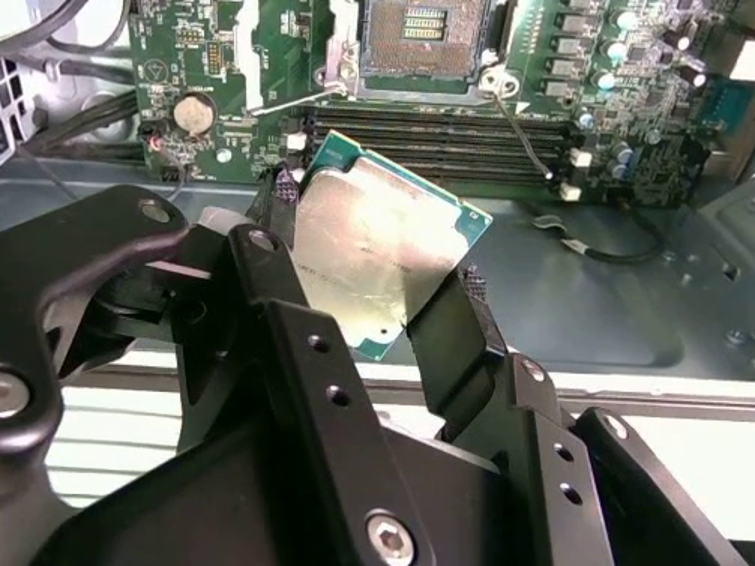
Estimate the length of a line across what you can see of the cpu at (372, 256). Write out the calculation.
Actual size ~ 4.2 cm
Edges: (295, 214), (435, 291)
Apparent size = sqrt((435 - 295)**2 + (291 - 214)**2) = 160 px
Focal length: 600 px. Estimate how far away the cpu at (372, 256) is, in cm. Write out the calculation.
Depth = focal length * actual size / apparent size = 600 * 4.2 / 160 = 15.8 cm
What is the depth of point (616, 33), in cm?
28.3
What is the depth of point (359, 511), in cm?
6.4
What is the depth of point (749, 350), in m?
0.235
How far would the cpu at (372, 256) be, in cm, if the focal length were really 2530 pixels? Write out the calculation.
Depth = focal length * actual size / apparent size = 2530 * 4.2 / 160 = 66.4 cm
